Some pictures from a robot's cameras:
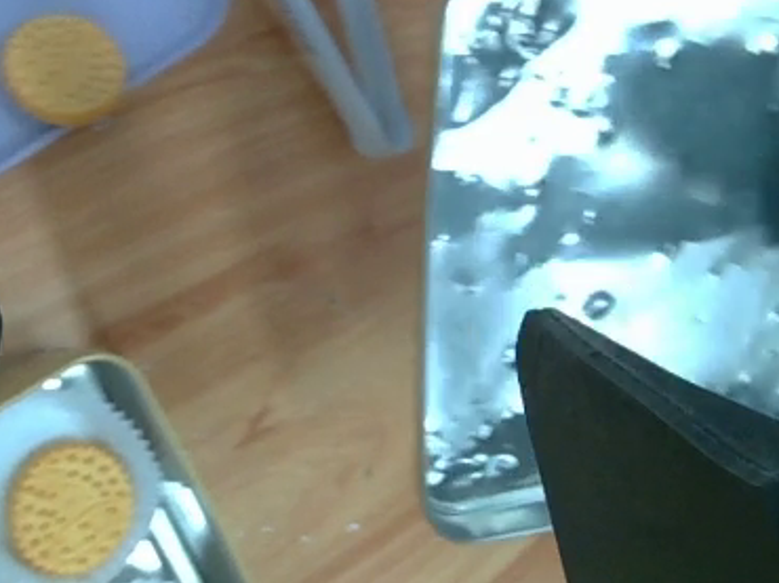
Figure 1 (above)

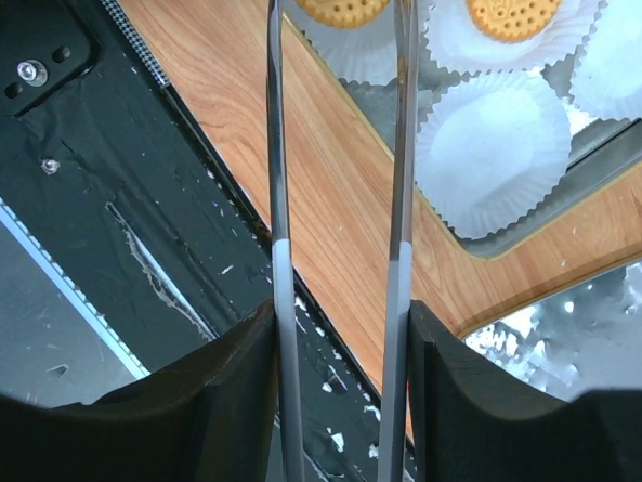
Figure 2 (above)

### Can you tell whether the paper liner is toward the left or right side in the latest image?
right

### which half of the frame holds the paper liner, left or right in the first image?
left

